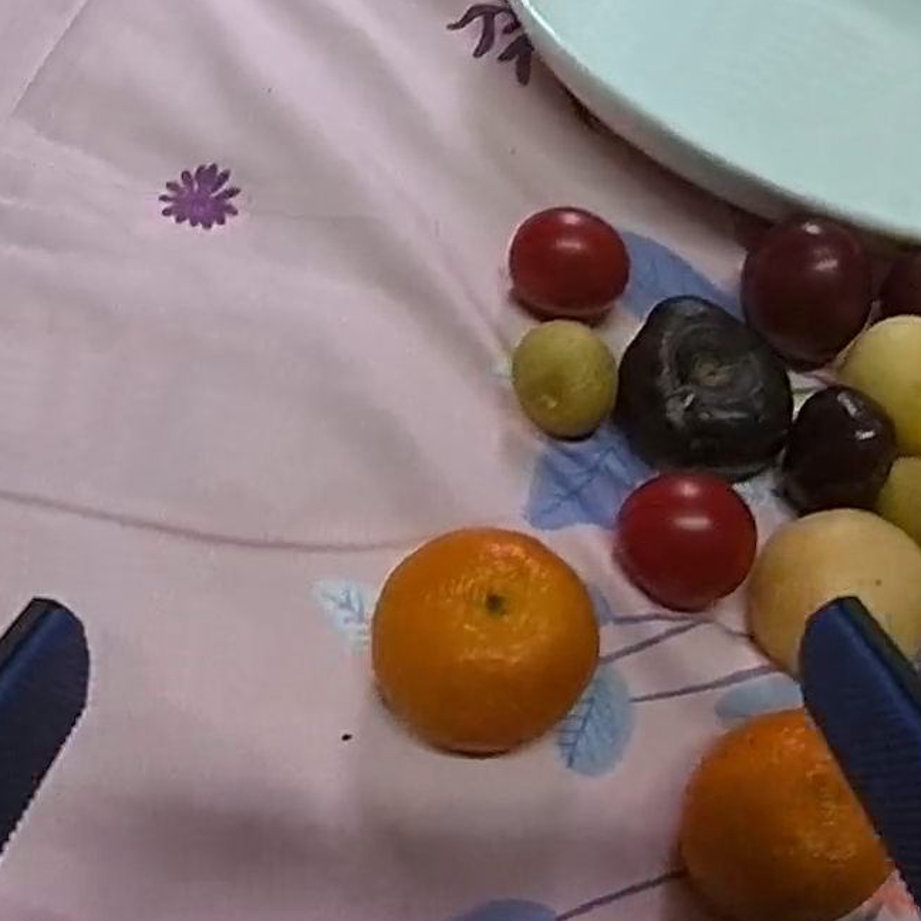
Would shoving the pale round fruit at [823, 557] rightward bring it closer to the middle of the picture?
no
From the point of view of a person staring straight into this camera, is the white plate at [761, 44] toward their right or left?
left
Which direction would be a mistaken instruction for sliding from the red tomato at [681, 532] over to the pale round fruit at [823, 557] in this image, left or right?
left
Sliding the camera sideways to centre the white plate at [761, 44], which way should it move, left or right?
right
